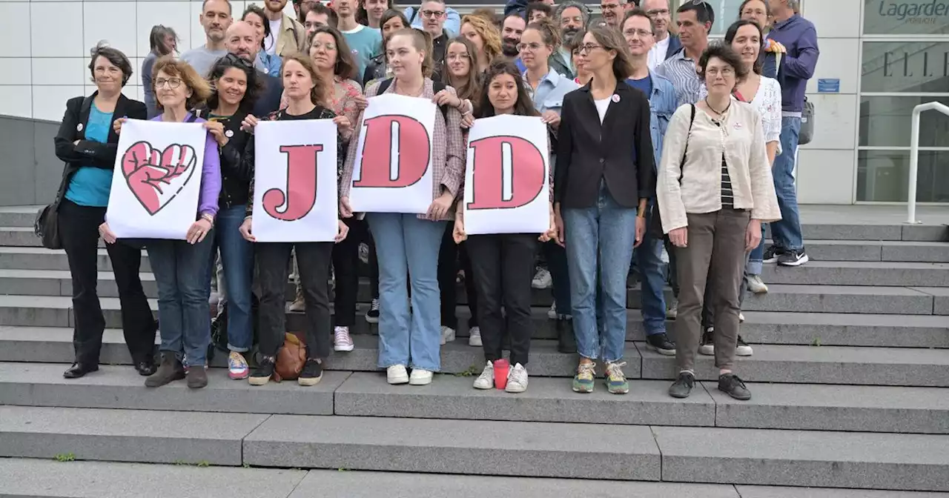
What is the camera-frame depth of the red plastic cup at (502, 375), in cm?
461.7
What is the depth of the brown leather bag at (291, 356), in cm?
478.5
